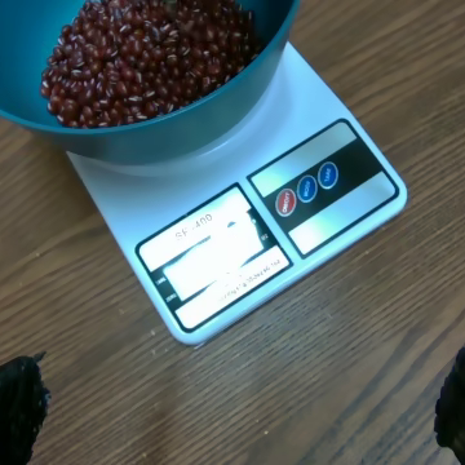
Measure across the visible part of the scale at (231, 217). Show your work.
True size ≈ 15.2 cm
Edges: (125, 254), (354, 118)
Apparent size = sqrt((354 - 125)^2 + (254 - 118)^2) = 266 px
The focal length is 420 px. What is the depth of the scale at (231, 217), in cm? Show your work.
Distance = focal length * true size / apparent size = 420 * 15.2 / 266 = 24.0 cm
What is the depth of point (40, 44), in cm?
23.8
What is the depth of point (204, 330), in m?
0.22
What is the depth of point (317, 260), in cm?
22.6
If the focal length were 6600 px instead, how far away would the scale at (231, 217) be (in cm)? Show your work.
Distance = focal length * true size / apparent size = 6600 * 15.2 / 266 = 377.1 cm
